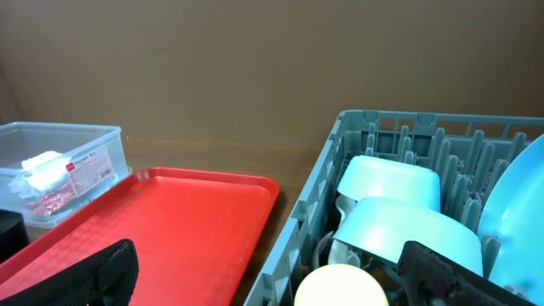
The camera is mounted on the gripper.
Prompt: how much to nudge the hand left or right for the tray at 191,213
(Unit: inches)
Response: Left: 4.9in.

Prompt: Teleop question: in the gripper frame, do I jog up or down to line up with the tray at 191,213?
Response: Down.

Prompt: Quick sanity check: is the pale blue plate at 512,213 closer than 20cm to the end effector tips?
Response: No.

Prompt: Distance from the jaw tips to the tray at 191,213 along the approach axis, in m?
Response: 0.280m.

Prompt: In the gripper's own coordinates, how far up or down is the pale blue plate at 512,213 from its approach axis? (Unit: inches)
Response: Down: 3.9in.

